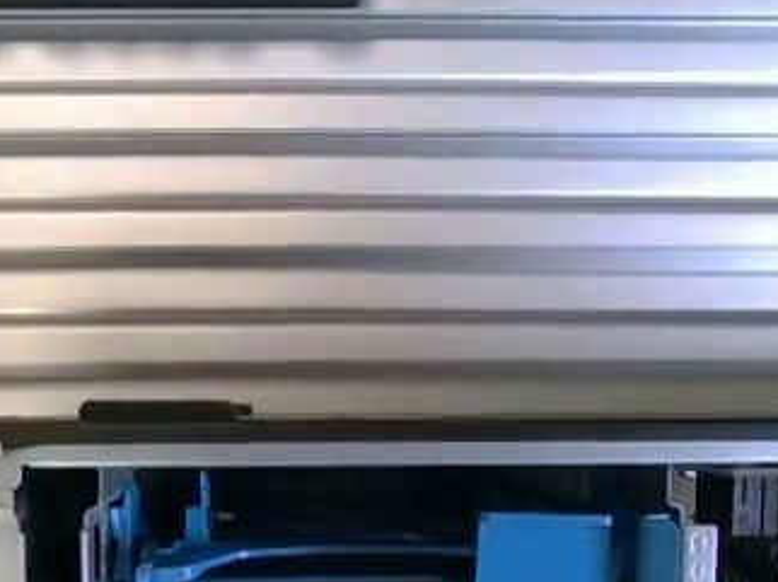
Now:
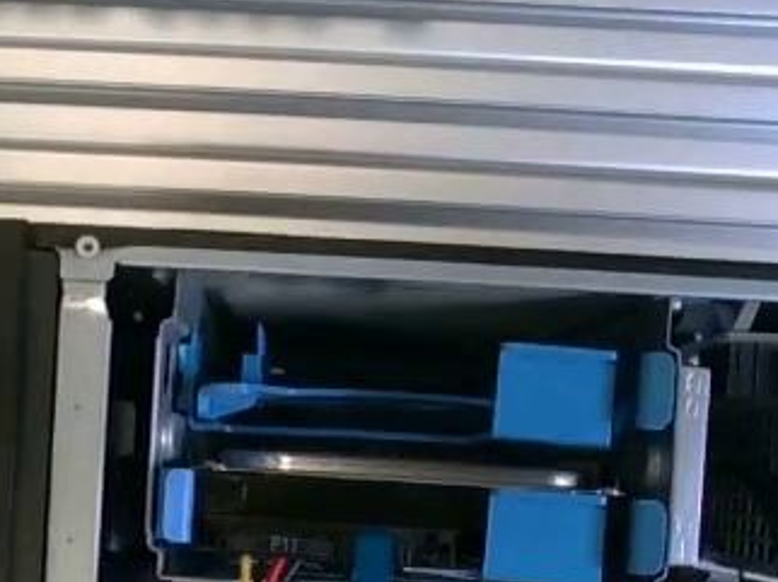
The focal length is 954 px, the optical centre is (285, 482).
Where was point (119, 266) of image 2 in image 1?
[27, 469]
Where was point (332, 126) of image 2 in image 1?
[270, 166]
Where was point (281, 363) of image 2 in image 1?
[229, 509]
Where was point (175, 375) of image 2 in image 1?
[108, 546]
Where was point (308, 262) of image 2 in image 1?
[250, 451]
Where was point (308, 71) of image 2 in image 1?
[239, 105]
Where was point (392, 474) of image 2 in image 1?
out of view
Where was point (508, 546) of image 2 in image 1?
out of view
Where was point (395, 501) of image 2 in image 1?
out of view
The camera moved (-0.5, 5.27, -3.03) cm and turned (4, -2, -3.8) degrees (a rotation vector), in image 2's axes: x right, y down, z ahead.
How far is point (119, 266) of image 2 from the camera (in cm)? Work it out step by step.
Match in image 1: (27, 469)
Lens distortion: small
Without the rotation = (27, 469) rotated by (-4, 2, 3.8) degrees = (61, 520)
Parallax in y = 520 - 266 = 254 px
Pixels from centre = 520 - 482 = 38 px
Depth = (focal length * move down - pixels from centre * move ahead) / parallax = (954 * 5.27 - 38 * (-3.03)) / 254 = (5027.58 - (-115.14)) / 254 = 5142.72 / 254 = 20.2 cm
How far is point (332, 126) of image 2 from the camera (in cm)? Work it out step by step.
Match in image 1: (270, 166)
Lens distortion: small
Without the rotation = (270, 166) rotated by (-4, 2, 3.8) degrees = (322, 239)
Parallax in y = 239 - 126 = 113 px
Pixels from centre = 239 - 482 = -243 px
Depth = (focal length * move down - pixels from centre * move ahead) / parallax = (954 * 5.27 - (-243) * (-3.03)) / 113 = (5027.58 - 736.29) / 113 = 4291.29 / 113 = 38.0 cm
